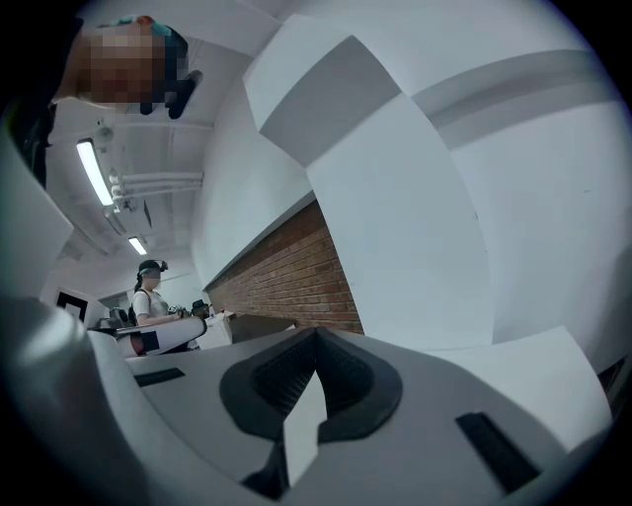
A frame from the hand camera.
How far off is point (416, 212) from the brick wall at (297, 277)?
My estimate is 0.779 m.
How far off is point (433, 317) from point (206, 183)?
My estimate is 2.350 m.
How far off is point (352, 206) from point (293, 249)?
My estimate is 0.569 m.
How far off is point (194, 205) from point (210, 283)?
My estimate is 1.602 m.
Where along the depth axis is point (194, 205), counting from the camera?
Somewhere near 2.355 m.
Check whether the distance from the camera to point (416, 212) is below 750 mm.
Yes
